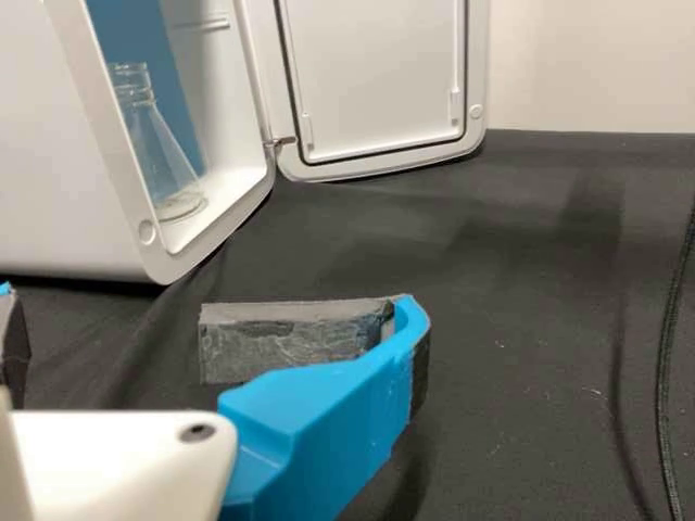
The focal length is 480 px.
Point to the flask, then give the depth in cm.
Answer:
(159, 152), 45.8 cm

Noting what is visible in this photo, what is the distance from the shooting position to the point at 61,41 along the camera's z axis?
302mm

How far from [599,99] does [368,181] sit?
321 millimetres

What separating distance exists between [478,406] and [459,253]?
172mm

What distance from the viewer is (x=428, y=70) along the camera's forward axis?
1.871 ft

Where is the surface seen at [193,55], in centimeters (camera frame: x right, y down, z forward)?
(-16.2, -22.2, 52.6)

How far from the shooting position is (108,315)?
15.12 inches

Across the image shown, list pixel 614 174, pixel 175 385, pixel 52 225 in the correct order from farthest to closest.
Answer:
pixel 614 174 → pixel 52 225 → pixel 175 385

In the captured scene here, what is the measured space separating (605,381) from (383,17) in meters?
0.437

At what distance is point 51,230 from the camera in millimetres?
384

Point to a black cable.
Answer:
(662, 358)

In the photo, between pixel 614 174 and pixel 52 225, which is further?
pixel 614 174

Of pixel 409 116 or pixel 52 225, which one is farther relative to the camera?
pixel 409 116

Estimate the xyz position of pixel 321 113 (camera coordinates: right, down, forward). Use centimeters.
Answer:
(-2.7, -17.4, 56.8)

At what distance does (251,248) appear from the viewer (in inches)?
18.19

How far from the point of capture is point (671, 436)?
0.235 metres

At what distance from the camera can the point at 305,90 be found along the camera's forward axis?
553 mm

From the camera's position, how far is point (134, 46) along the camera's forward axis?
1.566 ft

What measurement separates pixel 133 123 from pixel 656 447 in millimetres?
439
